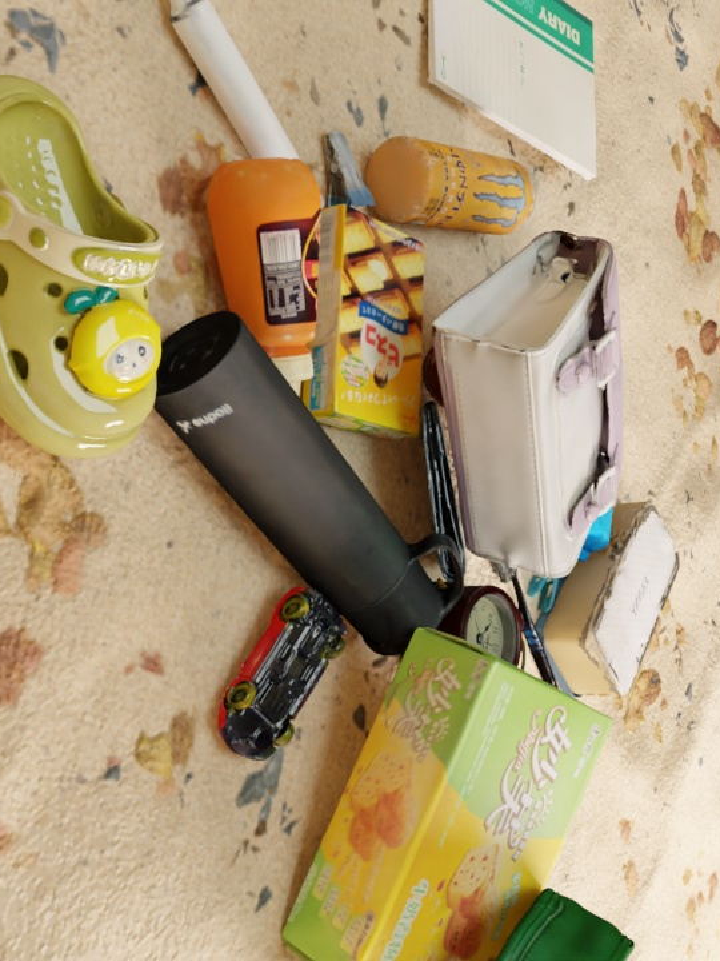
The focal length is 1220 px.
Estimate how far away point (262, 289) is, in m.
0.691
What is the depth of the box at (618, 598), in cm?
103.5
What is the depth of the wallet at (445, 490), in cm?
84.3
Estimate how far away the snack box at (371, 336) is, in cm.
81.2
